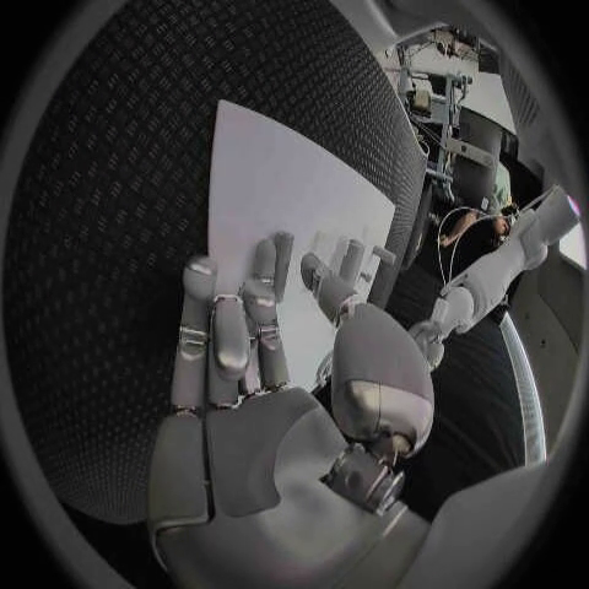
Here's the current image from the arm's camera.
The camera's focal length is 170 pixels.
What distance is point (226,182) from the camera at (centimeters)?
About 9.1cm.

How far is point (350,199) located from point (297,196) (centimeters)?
Somewhere around 8.9cm.

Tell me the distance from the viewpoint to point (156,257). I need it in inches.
Point (156,257) sits about 3.2in away.

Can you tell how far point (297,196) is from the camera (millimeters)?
Roughly 133mm from the viewpoint.

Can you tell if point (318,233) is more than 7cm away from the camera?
Yes

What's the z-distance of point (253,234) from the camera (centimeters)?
12.0cm, roughly.

